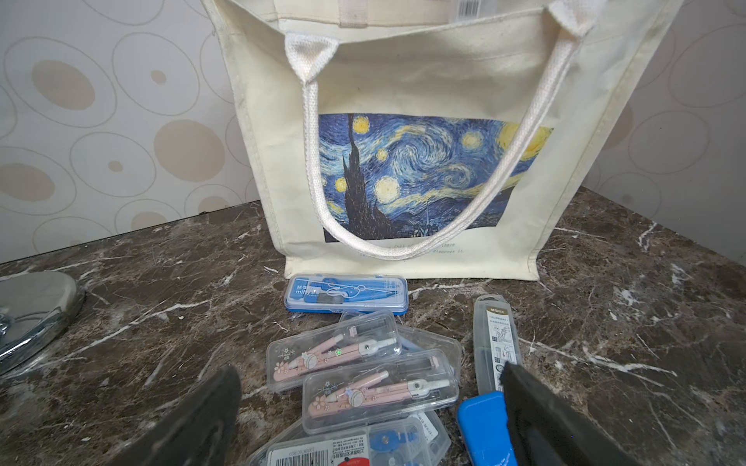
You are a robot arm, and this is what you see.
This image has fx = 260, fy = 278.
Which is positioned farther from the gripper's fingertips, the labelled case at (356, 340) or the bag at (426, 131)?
bag
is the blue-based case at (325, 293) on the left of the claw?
Yes.
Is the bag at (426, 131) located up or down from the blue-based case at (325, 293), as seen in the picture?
up
